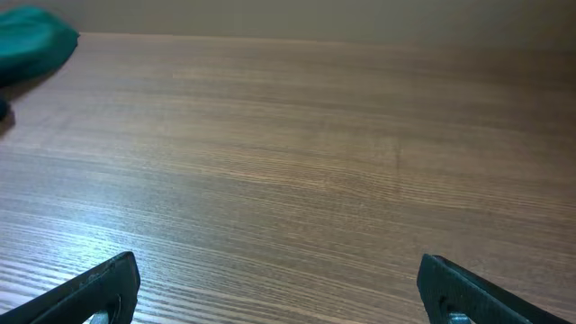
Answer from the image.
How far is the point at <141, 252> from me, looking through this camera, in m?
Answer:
I'd estimate 0.255 m.
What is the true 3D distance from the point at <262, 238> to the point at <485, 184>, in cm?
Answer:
approx 23.4 cm
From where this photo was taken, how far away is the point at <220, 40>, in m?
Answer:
Maybe 0.598 m.
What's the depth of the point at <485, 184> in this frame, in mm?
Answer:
Approximately 298 mm.
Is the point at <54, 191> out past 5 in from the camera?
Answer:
Yes.
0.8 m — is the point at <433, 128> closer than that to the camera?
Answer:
Yes.
